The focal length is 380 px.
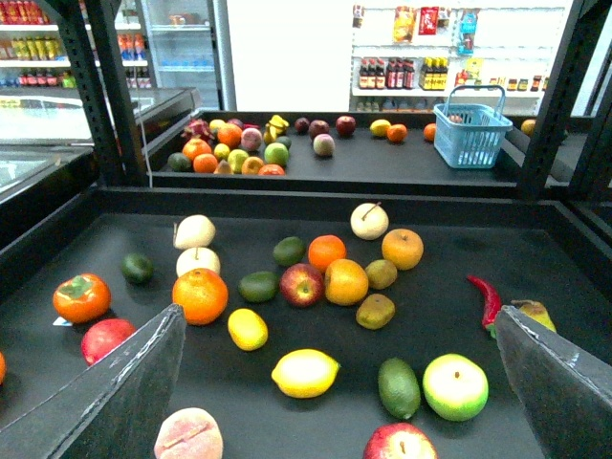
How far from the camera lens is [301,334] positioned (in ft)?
2.18

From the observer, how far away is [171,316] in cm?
9.5

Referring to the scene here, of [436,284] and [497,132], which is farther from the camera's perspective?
[497,132]

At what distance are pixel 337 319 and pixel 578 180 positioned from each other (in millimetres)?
818

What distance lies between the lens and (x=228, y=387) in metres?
0.57

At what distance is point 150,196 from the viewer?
1.03 meters

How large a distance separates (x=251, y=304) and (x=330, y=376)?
0.24 meters

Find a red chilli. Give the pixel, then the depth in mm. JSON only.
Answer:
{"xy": [487, 298], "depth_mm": 733}

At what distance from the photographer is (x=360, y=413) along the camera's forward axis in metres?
0.54

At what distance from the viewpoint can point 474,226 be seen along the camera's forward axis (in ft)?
3.31

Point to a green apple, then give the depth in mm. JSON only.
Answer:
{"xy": [454, 387], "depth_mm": 508}

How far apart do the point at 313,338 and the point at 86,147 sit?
2.951ft

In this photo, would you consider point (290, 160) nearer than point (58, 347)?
No

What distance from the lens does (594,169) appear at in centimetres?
98.5

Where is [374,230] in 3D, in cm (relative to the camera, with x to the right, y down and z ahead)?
(16.4, -0.8, 92.1)

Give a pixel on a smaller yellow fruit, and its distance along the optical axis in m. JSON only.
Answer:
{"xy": [247, 329], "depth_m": 0.616}

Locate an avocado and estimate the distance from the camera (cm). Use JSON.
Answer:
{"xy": [398, 387], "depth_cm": 52.5}

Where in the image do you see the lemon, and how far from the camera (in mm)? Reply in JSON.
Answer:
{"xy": [306, 373], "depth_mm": 533}

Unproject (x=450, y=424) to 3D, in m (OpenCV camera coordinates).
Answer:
(0.199, 0.262, 0.521)

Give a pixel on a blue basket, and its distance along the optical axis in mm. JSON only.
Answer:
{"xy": [470, 133], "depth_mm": 1398}

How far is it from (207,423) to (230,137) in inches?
57.01

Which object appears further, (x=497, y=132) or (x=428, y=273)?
(x=497, y=132)

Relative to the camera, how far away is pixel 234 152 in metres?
1.42
